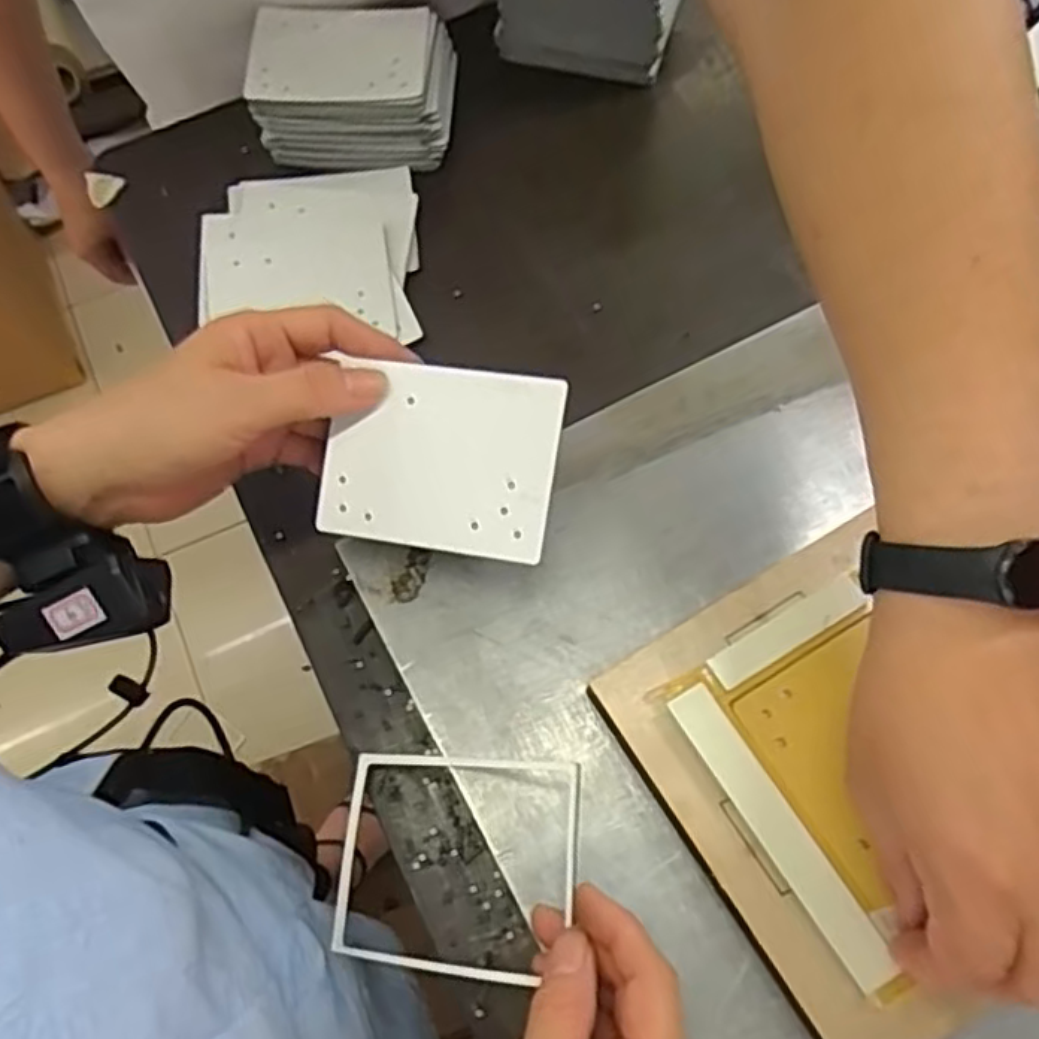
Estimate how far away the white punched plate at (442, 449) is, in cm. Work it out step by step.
Edge pixels: (327, 441), (555, 475)
Physical size ≈ 9.8 cm
Size in the image = √((555 − 327)² + (475 − 441)²) = 231 px
Focal length ≈ 880 px
Distance = focal length × physical size ÷ size in the image = 880 × 9.8 ÷ 231 = 37.3 cm
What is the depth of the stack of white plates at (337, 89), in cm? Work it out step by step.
Edge pixels: (243, 92), (456, 92)
Physical size ≈ 12.7 cm
Size in the image = 456 − 243 = 213 px
Distance = focal length × physical size ÷ size in the image = 880 × 12.7 ÷ 213 = 52.5 cm
